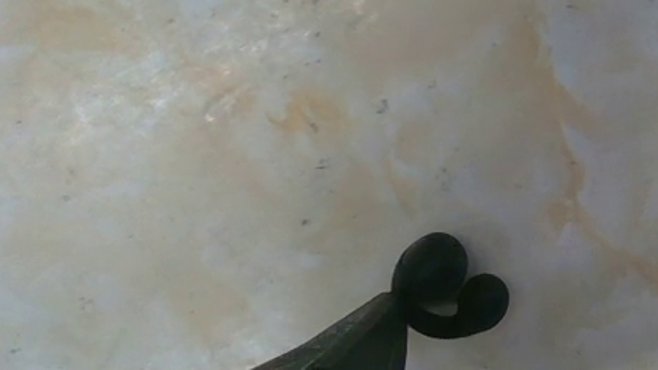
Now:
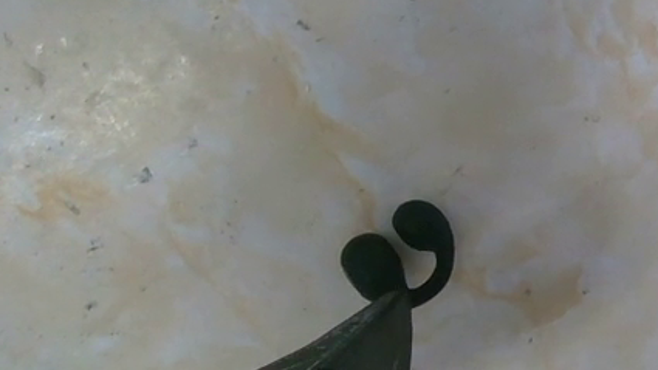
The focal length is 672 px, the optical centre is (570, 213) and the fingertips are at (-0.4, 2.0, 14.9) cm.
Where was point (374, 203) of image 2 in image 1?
[582, 178]
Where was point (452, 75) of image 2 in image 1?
out of view
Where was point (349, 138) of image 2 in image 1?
[574, 108]
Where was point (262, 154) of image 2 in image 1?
[491, 107]
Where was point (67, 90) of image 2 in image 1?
[336, 11]
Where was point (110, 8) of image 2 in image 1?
out of view
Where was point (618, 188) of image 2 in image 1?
out of view
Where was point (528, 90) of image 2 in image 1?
out of view
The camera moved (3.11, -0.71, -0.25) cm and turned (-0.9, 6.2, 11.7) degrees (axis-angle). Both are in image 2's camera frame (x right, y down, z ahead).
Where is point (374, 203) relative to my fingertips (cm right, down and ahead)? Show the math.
Match in image 1: (582, 178)
Lens distortion: small
Corrected for the turn = (582, 178) rotated by (0.9, -6.2, -11.7) degrees = (501, 173)
Parallax in x = 501 - 374 = 127 px
Pixels from centre = 501 - 570 = -69 px
Depth = (focal length * move right - pixels from centre * move ahead) / parallax = (672 * 3.11 - (-69) * (-0.25)) / 127 = (2089.92 - 17.25) / 127 = 2072.67 / 127 = 16.3 cm
Right of the camera = (x - centre x) * depth / focal length = (374 - 570) * 16.3 / 672 = -4.8 cm
Down from the camera = (y - centre y) * depth / focal length = (203 - 213) * 16.3 / 672 = -0.2 cm
Offset = (right, down, depth) - fingertips = (-4.8, -0.2, 16.3) - (-0.4, 2.0, 14.9) = (-4.4, -2.2, 1.4) cm
If I closed now, would that point be between the fingertips? no
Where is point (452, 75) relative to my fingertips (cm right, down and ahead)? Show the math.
Match in image 1: out of view, so can't triangulate
Depth by eye ~ 16.4 cm
Right of the camera = (x - centre x) * depth / focal length = (452 - 570) * 16.4 / 672 = -2.9 cm
Down from the camera = (y - centre y) * depth / focal length = (75 - 213) * 16.4 / 672 = -3.4 cm
Offset = (right, down, depth) - fingertips = (-2.9, -3.4, 16.4) - (-0.4, 2.0, 14.9) = (-2.5, -5.4, 1.5) cm
If I closed now, would that point be between the fingertips? no
